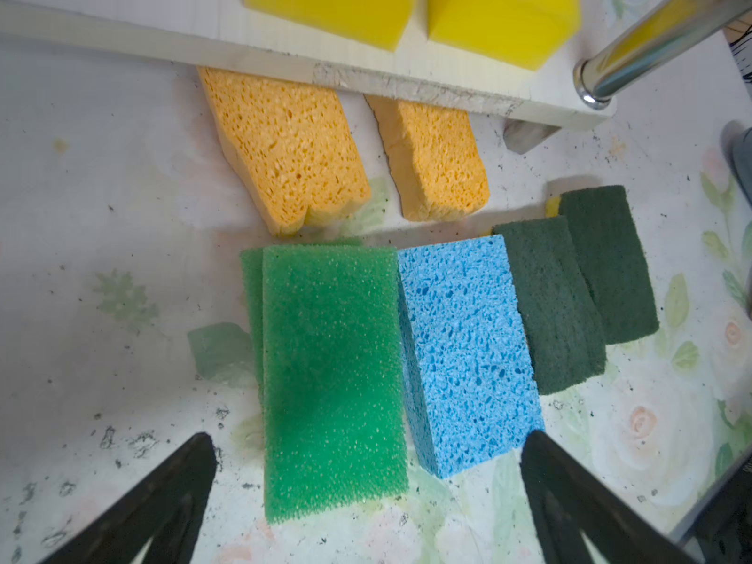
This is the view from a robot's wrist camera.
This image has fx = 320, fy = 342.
### Using pixel coordinates with the origin at the top-left corner, does the plain yellow foam sponge at (x=518, y=32) have a smaller x value than the green sponge at (x=332, y=388)?
no

### Approaching the green sponge at (x=332, y=388) to sweep it apart from the plain yellow foam sponge at (x=518, y=32): come at it from the right or left, in camera terms?
right

